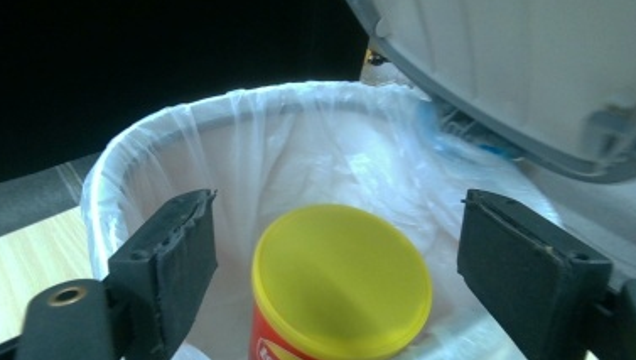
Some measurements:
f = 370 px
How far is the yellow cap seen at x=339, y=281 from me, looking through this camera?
15.3 cm.
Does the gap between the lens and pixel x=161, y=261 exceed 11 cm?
Nope.
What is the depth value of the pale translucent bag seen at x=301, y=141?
29.3 cm.
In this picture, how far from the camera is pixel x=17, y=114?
100.6 cm.
